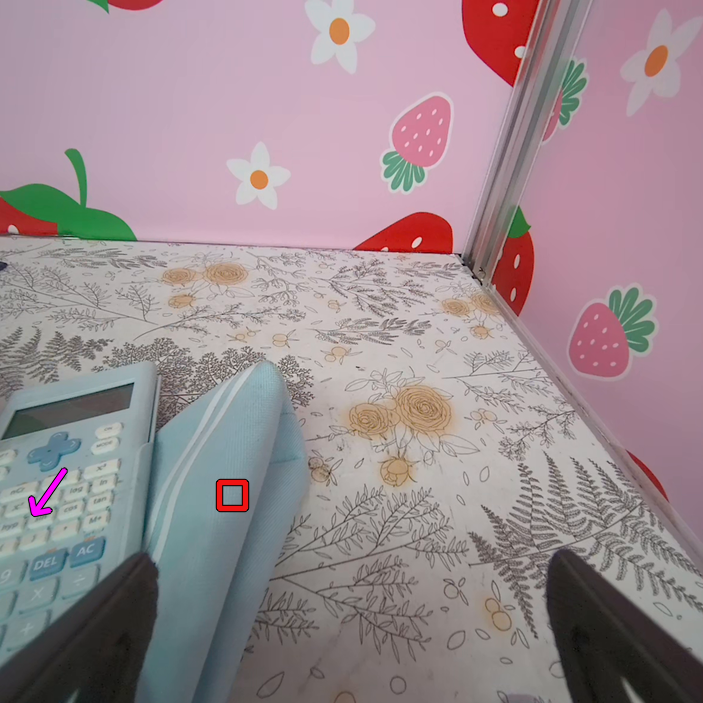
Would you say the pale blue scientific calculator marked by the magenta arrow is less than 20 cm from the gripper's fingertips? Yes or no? Yes
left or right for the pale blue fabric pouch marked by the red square Should be left.
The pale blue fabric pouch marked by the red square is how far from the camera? 14.6 cm.
